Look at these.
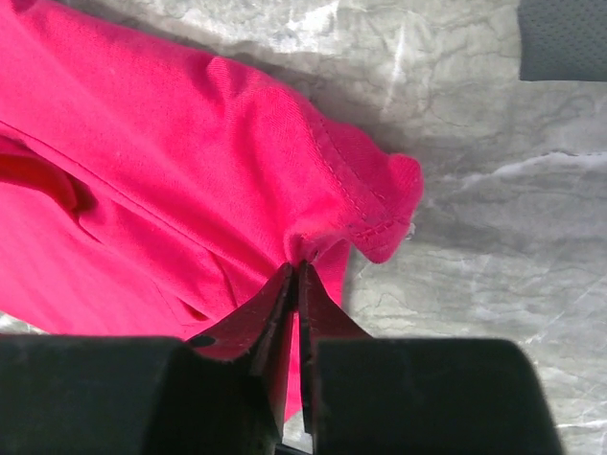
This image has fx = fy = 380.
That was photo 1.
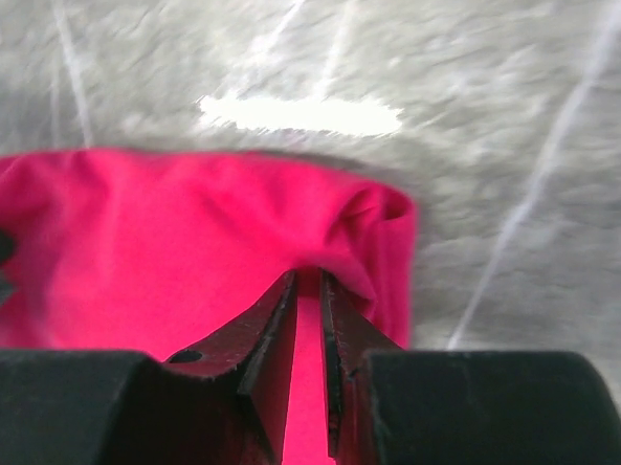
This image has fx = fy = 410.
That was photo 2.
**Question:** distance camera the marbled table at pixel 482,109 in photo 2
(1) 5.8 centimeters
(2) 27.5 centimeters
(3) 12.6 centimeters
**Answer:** (3)

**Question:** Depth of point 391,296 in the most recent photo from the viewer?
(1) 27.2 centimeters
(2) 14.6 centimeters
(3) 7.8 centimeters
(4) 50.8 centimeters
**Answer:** (2)

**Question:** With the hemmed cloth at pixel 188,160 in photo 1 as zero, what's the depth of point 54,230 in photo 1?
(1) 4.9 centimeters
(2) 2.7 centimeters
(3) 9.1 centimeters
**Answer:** (3)

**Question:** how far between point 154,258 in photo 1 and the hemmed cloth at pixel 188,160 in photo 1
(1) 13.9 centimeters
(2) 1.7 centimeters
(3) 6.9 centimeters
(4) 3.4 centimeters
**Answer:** (3)

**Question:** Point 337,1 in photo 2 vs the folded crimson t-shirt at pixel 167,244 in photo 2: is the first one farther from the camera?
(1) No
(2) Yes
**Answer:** (1)

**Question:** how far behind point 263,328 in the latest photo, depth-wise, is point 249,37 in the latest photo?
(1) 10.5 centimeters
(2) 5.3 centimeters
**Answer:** (2)

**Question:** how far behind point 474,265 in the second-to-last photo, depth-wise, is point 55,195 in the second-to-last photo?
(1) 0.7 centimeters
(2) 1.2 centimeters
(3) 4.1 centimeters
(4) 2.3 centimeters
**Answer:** (3)

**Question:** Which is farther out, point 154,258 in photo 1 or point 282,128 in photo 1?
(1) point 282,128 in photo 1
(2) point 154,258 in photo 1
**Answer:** (2)

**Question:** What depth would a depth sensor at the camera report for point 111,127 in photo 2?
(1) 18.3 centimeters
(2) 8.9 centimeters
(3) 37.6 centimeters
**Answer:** (1)

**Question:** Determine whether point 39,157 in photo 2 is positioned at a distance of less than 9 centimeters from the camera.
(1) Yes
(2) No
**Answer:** (2)

